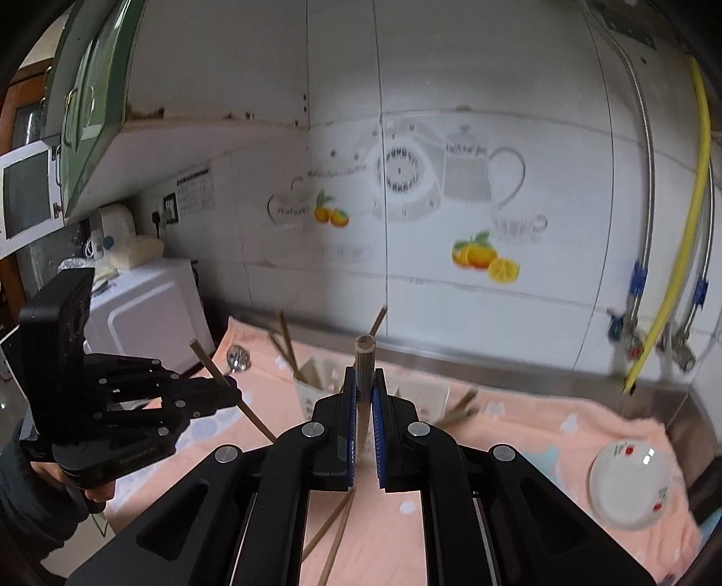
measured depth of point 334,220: 43.0 cm.
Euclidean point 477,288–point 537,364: 16.3 cm.
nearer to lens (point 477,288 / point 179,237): Point 477,288.
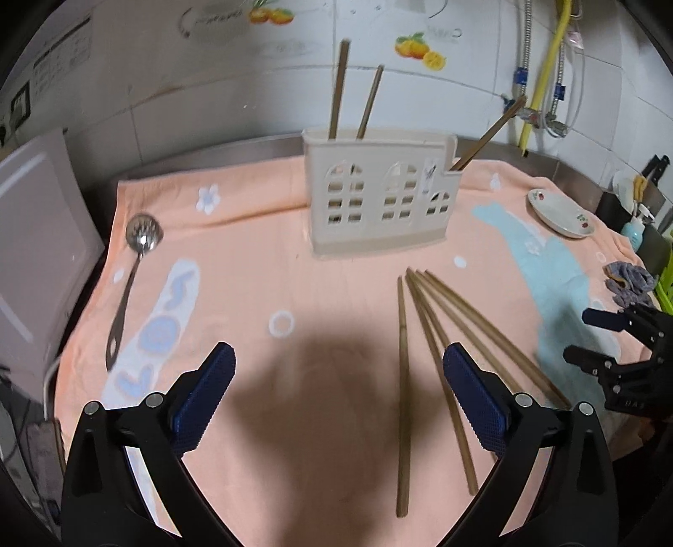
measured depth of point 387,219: 29.2 cm.
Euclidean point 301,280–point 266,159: 20.5 cm.
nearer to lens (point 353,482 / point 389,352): Point 353,482.
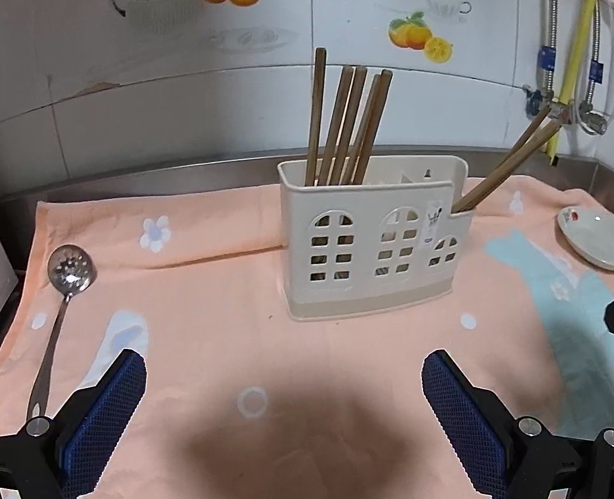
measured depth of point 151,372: 27.5 cm.
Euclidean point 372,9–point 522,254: 39.4 cm.
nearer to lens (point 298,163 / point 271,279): Point 298,163.
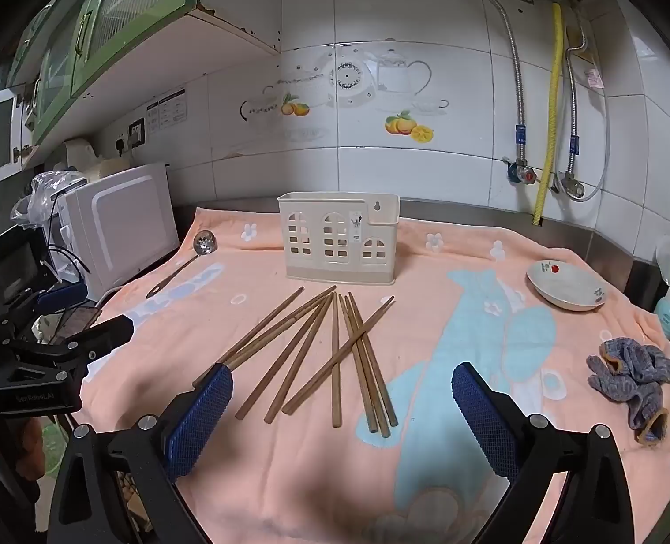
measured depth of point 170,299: 42.7 cm.
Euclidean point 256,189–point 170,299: 33.2 cm.
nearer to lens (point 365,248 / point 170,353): Point 170,353.
